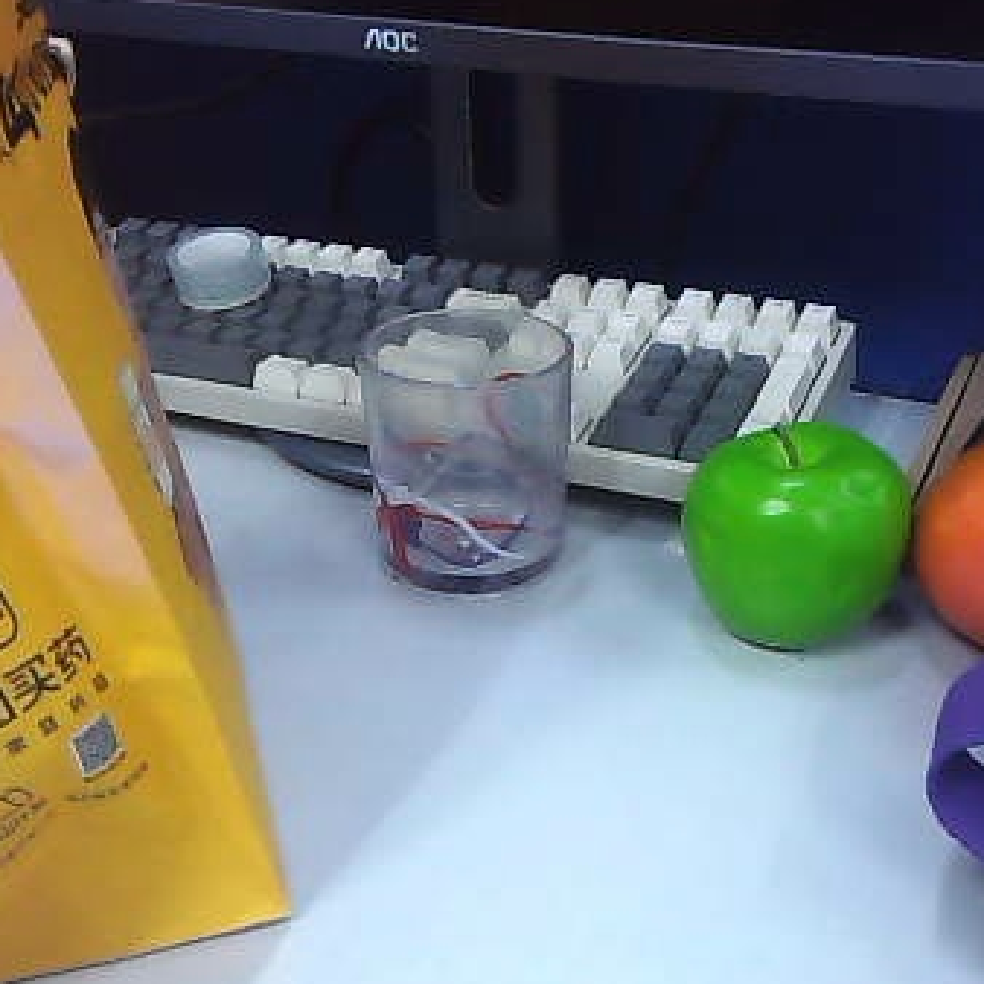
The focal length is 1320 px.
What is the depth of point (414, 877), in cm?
38.3
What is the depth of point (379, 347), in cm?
50.8
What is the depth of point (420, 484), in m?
0.486
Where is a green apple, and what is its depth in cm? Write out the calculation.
Pixel: (796, 513)
Endpoints: (691, 557), (908, 514)
Apparent size = sqrt((908 - 691)**2 + (557 - 514)**2) = 221 px
Actual size ~ 7.6 cm
Depth = focal length * actual size / apparent size = 1320 * 7.6 / 221 = 45.4 cm
